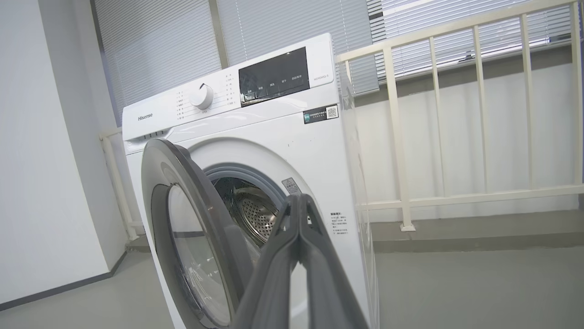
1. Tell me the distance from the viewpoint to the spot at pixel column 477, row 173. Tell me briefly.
The range from the camera to the spot at pixel column 477, row 173 is 42.4 in.
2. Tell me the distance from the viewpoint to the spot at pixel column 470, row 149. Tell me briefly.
The range from the camera to the spot at pixel column 470, row 149 is 42.2 in.
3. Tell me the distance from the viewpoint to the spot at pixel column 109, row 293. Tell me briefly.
The range from the camera to the spot at pixel column 109, row 293 is 47.6 in.
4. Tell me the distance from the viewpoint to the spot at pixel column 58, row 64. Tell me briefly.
The range from the camera to the spot at pixel column 58, row 64 is 54.4 in.
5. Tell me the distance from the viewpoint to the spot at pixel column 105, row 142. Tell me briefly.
The range from the camera to the spot at pixel column 105, row 142 is 66.9 in.
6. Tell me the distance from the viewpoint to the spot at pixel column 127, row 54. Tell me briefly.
The range from the camera to the spot at pixel column 127, row 54 is 65.6 in.
